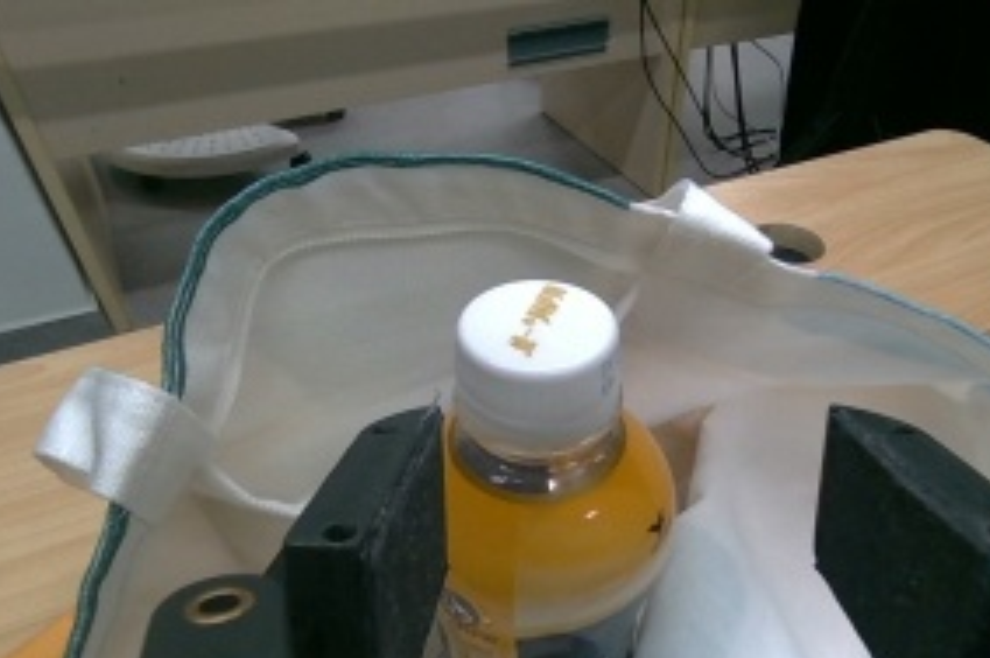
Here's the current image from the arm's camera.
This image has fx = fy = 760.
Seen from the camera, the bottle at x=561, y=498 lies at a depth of 14.3 cm.
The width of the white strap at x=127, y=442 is 2.3 cm.
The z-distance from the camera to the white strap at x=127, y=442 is 14.4 cm.
